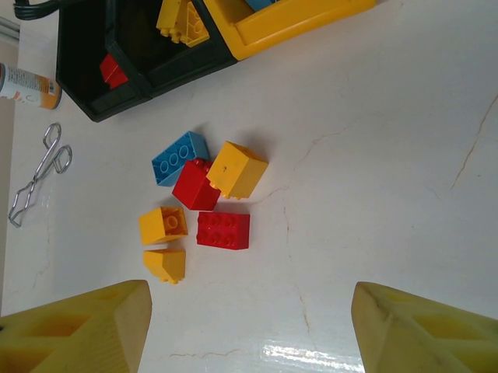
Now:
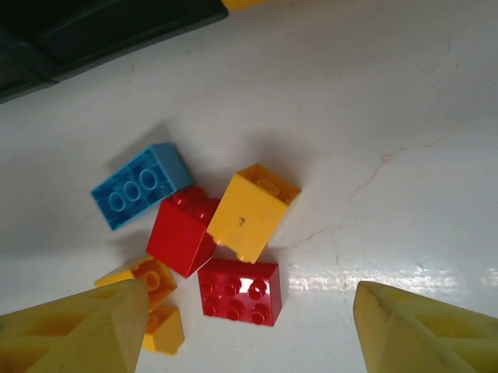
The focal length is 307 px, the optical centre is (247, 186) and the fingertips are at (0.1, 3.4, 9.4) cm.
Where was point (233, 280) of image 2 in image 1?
[218, 216]
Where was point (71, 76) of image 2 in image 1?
[159, 95]
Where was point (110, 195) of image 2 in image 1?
[161, 162]
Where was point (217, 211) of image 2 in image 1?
[213, 164]
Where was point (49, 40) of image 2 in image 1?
[152, 73]
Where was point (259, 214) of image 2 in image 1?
[234, 163]
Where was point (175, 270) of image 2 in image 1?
[184, 203]
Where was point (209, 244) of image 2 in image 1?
[210, 194]
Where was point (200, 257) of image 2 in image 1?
[202, 200]
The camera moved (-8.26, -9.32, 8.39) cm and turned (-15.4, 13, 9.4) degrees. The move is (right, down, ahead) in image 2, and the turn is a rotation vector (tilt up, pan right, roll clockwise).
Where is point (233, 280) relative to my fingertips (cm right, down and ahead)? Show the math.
Same point in image 1: (218, 216)
Lens distortion: small
With the camera's turn undone = (218, 216) rotated by (15.4, -13, -9.4) degrees = (143, 143)
Parallax in y = 143 - 280 = -137 px
Pixels from centre = 143 - 186 = -43 px
Depth = (focal length * move down - pixels from centre * move ahead) / parallax = (307 * (-9.32) - (-43) * 8.39) / (-137) = (-2861.24 - (-360.77)) / (-137) = -2500.47 / (-137) = 18.3 cm
Right of the camera = (x - centre x) * depth / focal length = (233 - 247) * 18.3 / 307 = -0.8 cm
Down from the camera = (y - centre y) * depth / focal length = (280 - 186) * 18.3 / 307 = 5.6 cm
From the fingertips = (right, down, depth) - fingertips = (-0.8, 5.6, 18.3) - (0.1, 3.4, 9.4) = (-0.9, 2.2, 8.9) cm
Between the fingers? no
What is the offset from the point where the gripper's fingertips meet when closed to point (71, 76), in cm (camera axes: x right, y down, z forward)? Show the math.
Same point in image 1: (159, 95)
Lens distortion: small
With the camera's turn undone = (159, 95) rotated by (15.4, -13, -9.4) degrees = (33, 5)
Parallax in y = 5 - 76 = -71 px
Pixels from centre = 5 - 186 = -181 px
Depth = (focal length * move down - pixels from centre * move ahead) / parallax = (307 * (-9.32) - (-181) * 8.39) / (-71) = (-2861.24 - (-1518.59)) / (-71) = -1342.65 / (-71) = 18.9 cm
Right of the camera: about -11.0 cm
Down from the camera: about -6.9 cm
From the fingertips = (right, down, depth) - fingertips = (-11.0, -6.9, 18.9) - (0.1, 3.4, 9.4) = (-11.1, -10.3, 9.5) cm
Between the fingers? no
